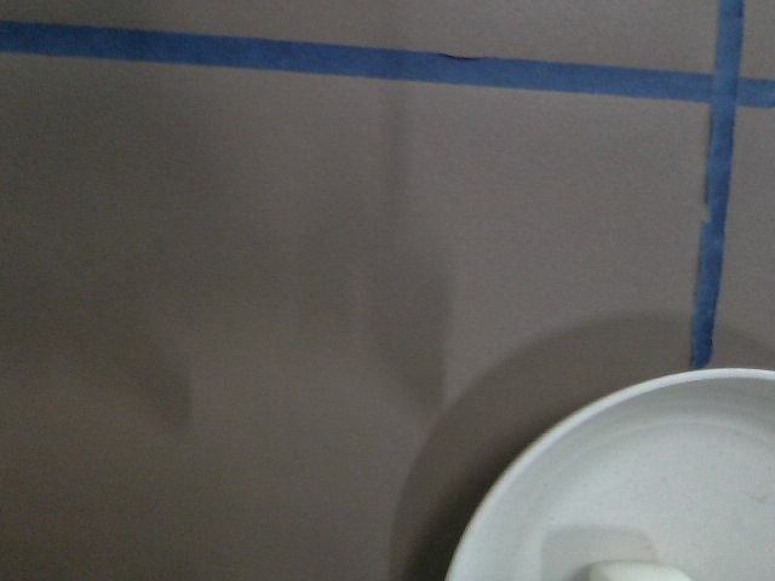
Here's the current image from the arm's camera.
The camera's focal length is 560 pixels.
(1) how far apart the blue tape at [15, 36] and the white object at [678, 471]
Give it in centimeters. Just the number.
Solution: 28.0
